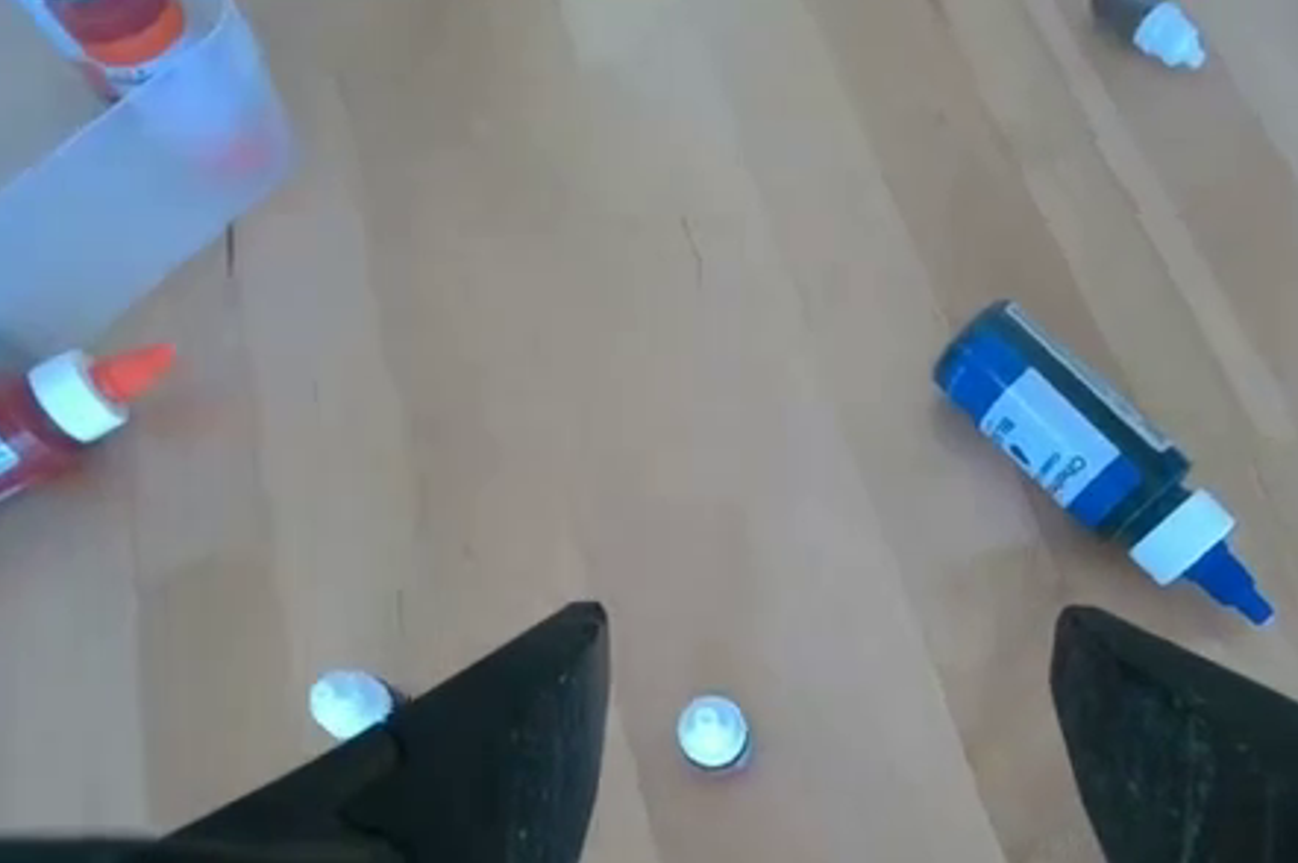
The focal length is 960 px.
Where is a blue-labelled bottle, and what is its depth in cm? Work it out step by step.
Pixel: (1049, 409)
Edge pixels: (963, 330), (1269, 618)
Apparent span = √((1269 - 963)² + (618 - 330)²) = 420 px
Physical span ≈ 11.9 cm
Depth = focal length · physical span / apparent span = 960 · 11.9 / 420 = 27.2 cm
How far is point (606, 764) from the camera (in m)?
0.280
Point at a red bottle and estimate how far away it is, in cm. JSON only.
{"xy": [13, 430], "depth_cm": 29.7}
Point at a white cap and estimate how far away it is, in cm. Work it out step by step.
Pixel: (350, 700)
Edge pixels: (323, 727), (374, 676)
Apparent span = √((374 - 323)² + (727 - 676)²) = 72 px
Physical span ≈ 1.8 cm
Depth = focal length · physical span / apparent span = 960 · 1.8 / 72 = 24.0 cm
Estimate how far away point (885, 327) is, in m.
0.329
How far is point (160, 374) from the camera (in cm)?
33.6
